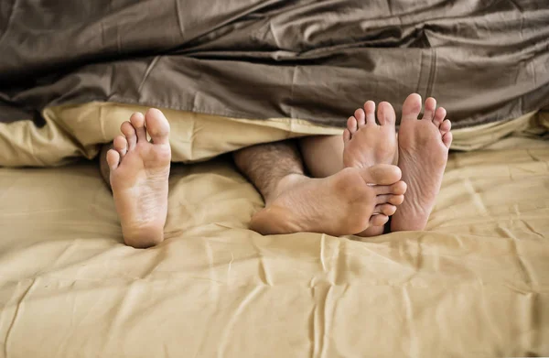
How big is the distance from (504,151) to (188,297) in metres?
0.83

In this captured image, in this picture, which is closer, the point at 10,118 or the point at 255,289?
the point at 255,289

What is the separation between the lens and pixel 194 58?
107cm

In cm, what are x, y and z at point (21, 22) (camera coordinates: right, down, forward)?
(-52, -32, 108)

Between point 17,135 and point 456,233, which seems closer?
point 456,233

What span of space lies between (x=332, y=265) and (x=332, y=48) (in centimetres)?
52

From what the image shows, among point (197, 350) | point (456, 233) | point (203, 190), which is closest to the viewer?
point (197, 350)

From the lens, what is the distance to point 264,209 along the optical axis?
91cm

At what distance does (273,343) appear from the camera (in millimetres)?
628

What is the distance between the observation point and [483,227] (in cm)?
88

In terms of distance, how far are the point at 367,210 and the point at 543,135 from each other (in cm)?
69

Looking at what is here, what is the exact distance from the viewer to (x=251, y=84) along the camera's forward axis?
1045 millimetres

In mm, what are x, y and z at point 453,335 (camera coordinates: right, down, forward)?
(212, 185, 625)

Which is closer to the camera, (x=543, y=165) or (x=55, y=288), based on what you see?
(x=55, y=288)

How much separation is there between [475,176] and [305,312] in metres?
0.59

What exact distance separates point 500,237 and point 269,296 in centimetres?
38

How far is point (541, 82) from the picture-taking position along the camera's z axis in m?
1.15

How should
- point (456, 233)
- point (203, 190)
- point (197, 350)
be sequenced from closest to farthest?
point (197, 350), point (456, 233), point (203, 190)

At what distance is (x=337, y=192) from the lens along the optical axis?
2.72ft

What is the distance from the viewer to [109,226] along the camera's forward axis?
96 centimetres

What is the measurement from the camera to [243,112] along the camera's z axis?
41.1 inches

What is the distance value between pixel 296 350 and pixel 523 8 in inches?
37.2

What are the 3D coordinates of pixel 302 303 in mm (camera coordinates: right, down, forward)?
(36, 161, 684)
